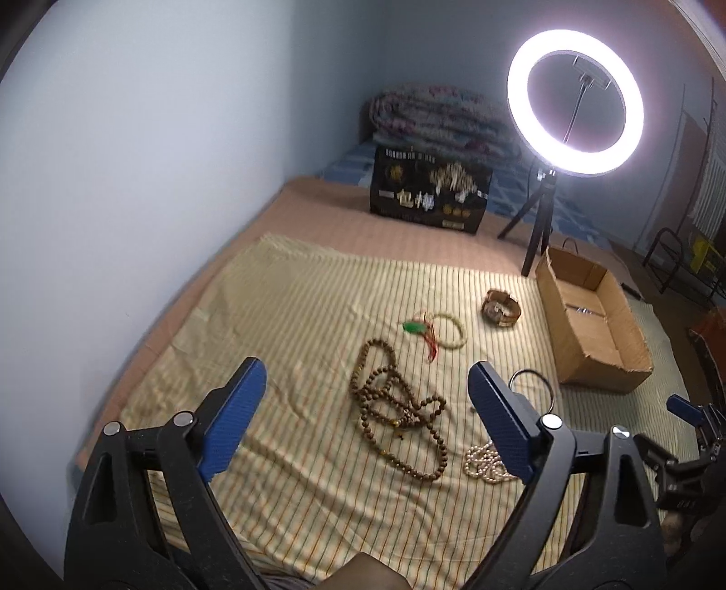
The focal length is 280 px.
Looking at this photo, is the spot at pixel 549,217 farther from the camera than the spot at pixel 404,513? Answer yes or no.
Yes
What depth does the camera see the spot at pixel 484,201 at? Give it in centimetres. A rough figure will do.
49 cm
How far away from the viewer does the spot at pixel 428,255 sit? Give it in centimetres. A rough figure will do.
47 cm
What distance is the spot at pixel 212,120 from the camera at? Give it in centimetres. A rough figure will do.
32 cm
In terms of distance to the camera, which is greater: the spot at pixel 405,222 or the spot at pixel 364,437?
The spot at pixel 405,222
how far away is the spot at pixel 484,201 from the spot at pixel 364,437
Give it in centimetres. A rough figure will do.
46 cm
